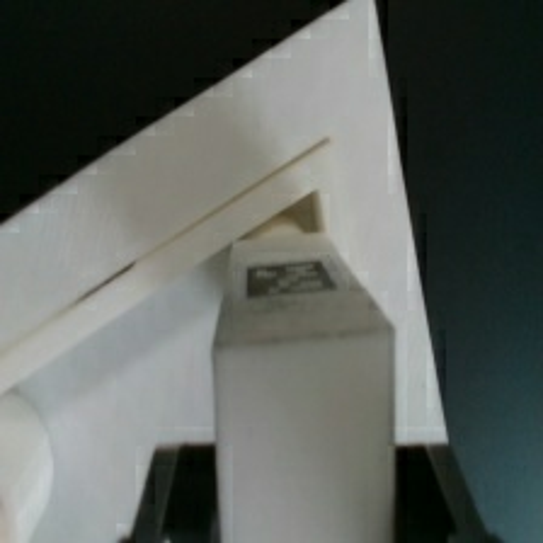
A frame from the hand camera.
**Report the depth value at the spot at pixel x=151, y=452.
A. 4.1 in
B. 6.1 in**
B

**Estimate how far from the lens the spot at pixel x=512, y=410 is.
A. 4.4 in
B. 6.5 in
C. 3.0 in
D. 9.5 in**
B

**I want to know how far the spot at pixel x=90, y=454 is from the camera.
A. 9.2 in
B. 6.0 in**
B

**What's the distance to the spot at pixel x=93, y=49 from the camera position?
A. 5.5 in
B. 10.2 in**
A

